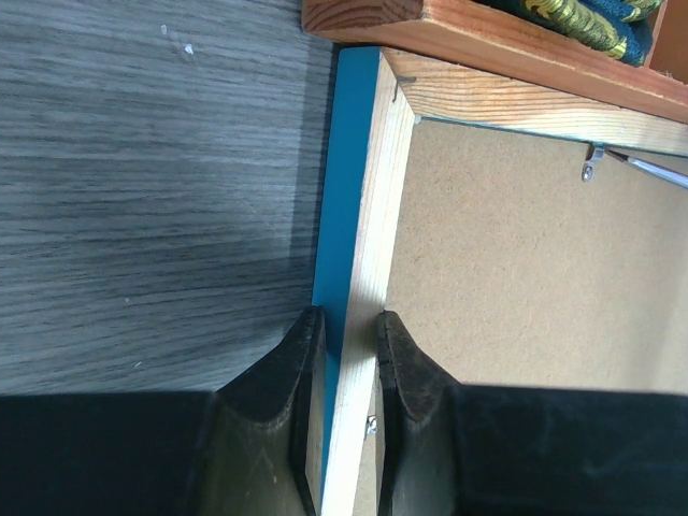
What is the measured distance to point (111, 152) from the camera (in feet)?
0.347

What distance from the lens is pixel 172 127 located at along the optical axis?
0.111 metres

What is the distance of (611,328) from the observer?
264 mm

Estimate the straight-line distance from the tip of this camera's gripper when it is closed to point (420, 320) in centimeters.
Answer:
3.5

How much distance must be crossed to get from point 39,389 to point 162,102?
7.5 centimetres

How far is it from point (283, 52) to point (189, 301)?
0.231 feet

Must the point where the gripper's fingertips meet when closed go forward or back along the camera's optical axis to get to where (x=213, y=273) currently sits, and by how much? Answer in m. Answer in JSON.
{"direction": "back", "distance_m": 0.021}

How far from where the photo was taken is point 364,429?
163mm

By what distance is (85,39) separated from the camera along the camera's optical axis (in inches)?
3.81

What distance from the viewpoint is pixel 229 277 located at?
0.432 feet

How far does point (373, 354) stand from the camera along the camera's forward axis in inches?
5.91

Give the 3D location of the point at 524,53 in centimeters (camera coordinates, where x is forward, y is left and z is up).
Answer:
(10.3, -4.1, 4.6)

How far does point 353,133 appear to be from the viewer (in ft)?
0.419

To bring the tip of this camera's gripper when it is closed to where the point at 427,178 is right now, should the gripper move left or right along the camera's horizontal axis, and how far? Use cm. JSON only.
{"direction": "right", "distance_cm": 2.6}

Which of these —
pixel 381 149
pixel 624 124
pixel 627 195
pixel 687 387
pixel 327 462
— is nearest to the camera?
pixel 381 149

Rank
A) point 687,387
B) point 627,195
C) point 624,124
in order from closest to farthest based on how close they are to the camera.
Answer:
point 624,124 → point 627,195 → point 687,387

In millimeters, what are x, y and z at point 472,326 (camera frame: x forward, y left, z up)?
(188, -52, -28)

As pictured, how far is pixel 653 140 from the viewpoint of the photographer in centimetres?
20.5

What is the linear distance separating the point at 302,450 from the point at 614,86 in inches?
5.19

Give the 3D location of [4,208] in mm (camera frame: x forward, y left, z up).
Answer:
(98, 71, 10)

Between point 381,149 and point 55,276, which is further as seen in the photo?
point 381,149

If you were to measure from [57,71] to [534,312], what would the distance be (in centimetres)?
19.7

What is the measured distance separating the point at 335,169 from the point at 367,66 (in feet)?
0.095

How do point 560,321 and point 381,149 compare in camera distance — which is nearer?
point 381,149

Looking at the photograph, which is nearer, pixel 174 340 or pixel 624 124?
pixel 174 340

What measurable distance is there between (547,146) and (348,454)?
13.7cm

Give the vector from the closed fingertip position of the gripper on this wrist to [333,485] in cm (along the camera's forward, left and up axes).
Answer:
(0.8, 0.4, -5.9)
